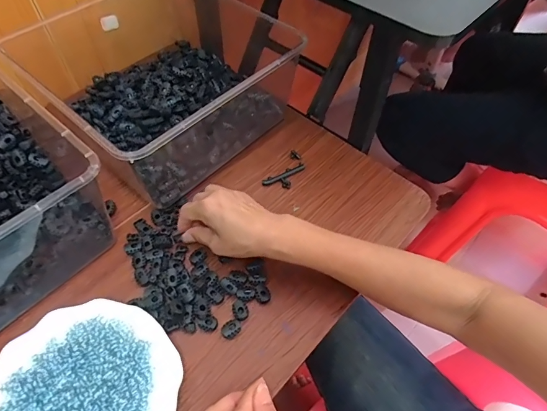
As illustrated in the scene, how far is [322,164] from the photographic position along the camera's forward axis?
1.816ft

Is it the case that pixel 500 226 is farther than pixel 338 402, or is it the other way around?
pixel 500 226

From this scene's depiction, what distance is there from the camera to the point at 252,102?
0.582 m

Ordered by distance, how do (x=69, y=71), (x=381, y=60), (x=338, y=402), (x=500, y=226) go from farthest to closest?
(x=500, y=226) → (x=69, y=71) → (x=338, y=402) → (x=381, y=60)

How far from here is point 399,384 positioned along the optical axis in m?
0.498

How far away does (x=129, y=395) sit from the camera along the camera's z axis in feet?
1.185

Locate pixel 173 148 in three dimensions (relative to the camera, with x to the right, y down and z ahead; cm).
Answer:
(-13.4, -7.7, 50.2)

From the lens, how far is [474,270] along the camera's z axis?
1080 mm

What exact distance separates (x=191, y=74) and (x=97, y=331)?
0.366 metres

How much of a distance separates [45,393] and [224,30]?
0.590 metres

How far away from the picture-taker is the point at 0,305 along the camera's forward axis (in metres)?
0.397

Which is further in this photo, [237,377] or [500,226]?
[500,226]

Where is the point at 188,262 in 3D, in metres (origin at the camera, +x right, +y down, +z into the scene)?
(-0.105, 0.070, 0.461)

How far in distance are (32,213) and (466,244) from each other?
1029 millimetres

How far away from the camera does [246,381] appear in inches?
15.42

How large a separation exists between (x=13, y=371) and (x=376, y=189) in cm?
47.5

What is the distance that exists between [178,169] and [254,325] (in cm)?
22.8

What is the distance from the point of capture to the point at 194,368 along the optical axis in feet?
1.321

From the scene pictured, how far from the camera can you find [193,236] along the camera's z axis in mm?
456

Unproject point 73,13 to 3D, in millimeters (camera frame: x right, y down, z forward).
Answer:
(-302, -288, 563)

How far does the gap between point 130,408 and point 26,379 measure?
105mm

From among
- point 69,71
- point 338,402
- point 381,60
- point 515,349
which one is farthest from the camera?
point 69,71

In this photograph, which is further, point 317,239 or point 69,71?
point 69,71
